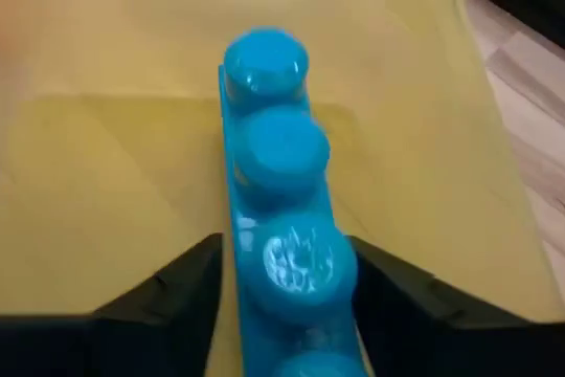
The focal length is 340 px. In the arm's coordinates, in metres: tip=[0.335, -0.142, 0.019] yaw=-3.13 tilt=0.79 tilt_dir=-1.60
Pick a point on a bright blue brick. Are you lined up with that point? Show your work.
Bright blue brick: at (276, 189)
Going straight down, the gripper lands at: (285, 248)
Gap right in the picture ≈ -0.005 m
Gap up in the picture ≈ 0.007 m
Picture right, in the arm's axes = (cos(yaw), sin(yaw)) = (cos(-3.13), sin(-3.13)) = (-1.000, -0.012)
Picture up, in the arm's axes = (-sin(yaw), cos(yaw)) = (0.012, -1.000)
Move = gap right * picture right + gap up * picture up = -0.005 * (-1.000, -0.012) + 0.007 * (0.012, -1.000) = (0.005, -0.007) m
Target = tip + move = (0.335, -0.142) + (0.005, -0.007) = (0.340, -0.149) m
Distance to move = sqrt(0.005^2 + (-0.007)^2) = 0.009 m
Lined up (within 0.02 m)? 0.009 < 0.02, so yes
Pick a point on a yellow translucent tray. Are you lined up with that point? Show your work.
Yellow translucent tray: at (73, 179)
Going straight down, the gripper lands at: (285, 248)
Gap right in the picture ≈ -0.088 m
Gap up in the picture ≈ 0.037 m
Picture right, in the arm's axes = (cos(yaw), sin(yaw)) = (cos(-3.13), sin(-3.13)) = (-1.000, -0.012)
Picture up, in the arm's axes = (-sin(yaw), cos(yaw)) = (0.012, -1.000)
Move = gap right * picture right + gap up * picture up = -0.088 * (-1.000, -0.012) + 0.037 * (0.012, -1.000) = (0.088, -0.036) m
Target = tip + move = (0.335, -0.142) + (0.088, -0.036) = (0.423, -0.178) m
Distance to move = sqrt(0.088^2 + (-0.036)^2) = 0.095 m
Lined up (within 0.02 m)? 0.095 >= 0.02, so no
